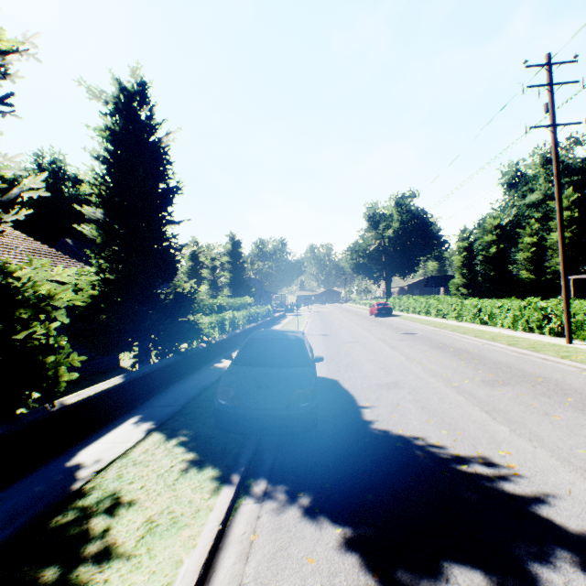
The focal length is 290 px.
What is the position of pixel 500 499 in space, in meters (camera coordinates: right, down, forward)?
(2.42, 2.41, 3.42)

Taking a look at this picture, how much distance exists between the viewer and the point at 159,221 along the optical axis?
10.1 m

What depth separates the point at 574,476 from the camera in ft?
12.3

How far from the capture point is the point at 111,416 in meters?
6.41

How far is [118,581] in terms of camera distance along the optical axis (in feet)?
8.29

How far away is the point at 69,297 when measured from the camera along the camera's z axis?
873 centimetres

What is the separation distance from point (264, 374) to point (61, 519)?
3233 millimetres

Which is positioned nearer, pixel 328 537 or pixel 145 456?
pixel 328 537

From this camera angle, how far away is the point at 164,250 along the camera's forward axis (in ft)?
30.5

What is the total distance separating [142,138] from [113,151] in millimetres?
1068

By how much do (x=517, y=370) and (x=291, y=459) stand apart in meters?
7.98

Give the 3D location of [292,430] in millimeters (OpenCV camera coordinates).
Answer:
(-8, 2285, 4859)

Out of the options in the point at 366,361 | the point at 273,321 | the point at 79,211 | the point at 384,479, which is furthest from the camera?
the point at 79,211

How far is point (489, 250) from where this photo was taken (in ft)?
144

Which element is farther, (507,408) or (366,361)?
(366,361)

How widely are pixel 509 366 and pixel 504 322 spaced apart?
9376 millimetres

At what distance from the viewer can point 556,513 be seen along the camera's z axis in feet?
10.4

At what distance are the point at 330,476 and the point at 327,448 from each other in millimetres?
768

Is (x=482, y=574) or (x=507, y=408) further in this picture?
(x=507, y=408)

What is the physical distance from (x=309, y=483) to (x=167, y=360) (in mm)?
6493

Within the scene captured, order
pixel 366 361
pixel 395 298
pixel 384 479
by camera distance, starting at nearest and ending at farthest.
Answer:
pixel 384 479
pixel 366 361
pixel 395 298

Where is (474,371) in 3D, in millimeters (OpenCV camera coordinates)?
(5525, 2380, 8906)

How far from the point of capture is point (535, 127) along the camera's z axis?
39.4 ft
